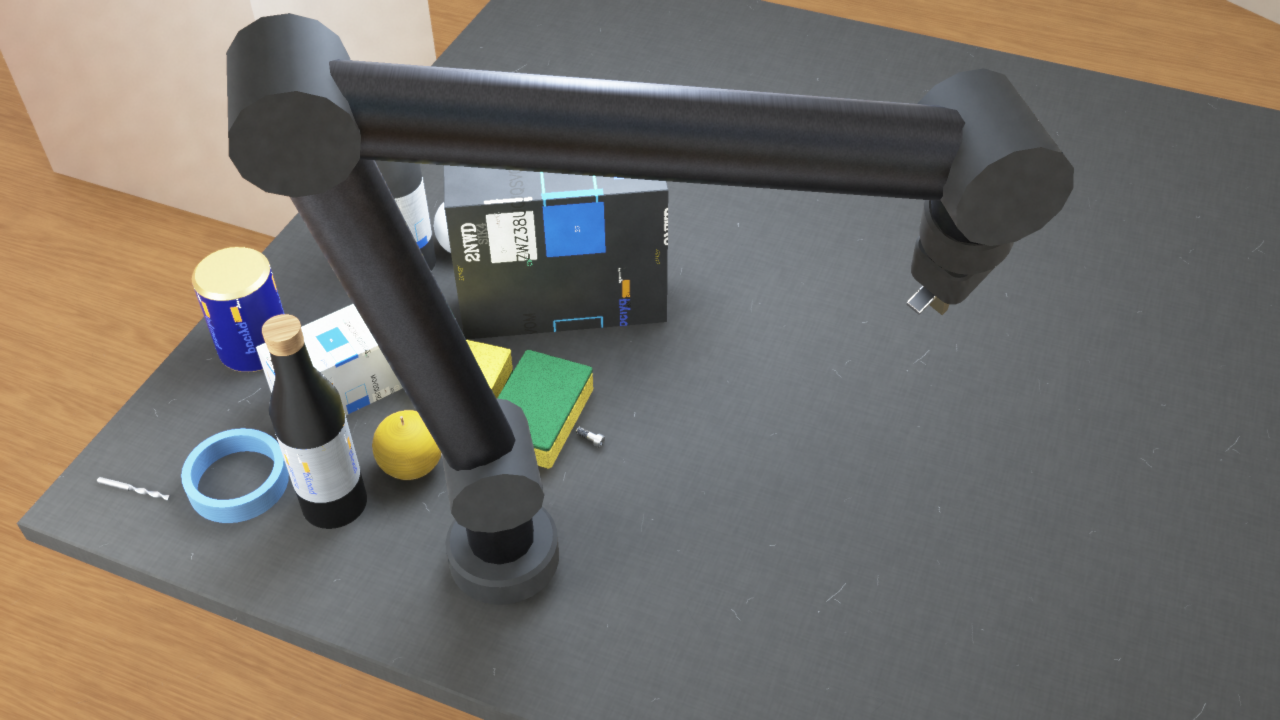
In this image, the spot at (308, 255) is behind the spot at (1006, 133) by roughly 2.2 feet.
The spot at (1104, 351) appears at a camera distance of 4.3 feet.
By my estimate, the spot at (335, 342) is 4.0 feet from the camera.
The image puts the spot at (297, 306) at a depth of 4.5 feet.
From the bolt at pixel (591, 437) to the spot at (308, 255) it is 1.4 feet.
In camera coordinates, the bolt at pixel (591, 437) has a depth of 4.0 feet.
